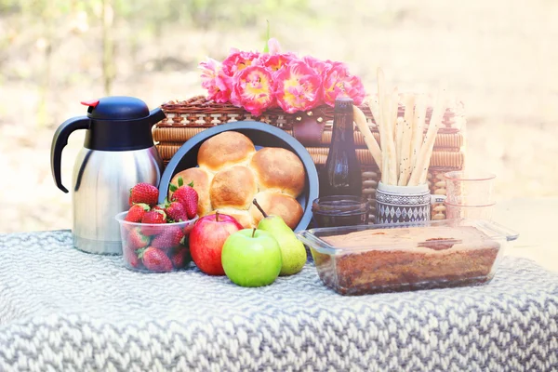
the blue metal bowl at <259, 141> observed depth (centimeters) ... 156
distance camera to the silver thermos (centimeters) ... 146
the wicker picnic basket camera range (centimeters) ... 156
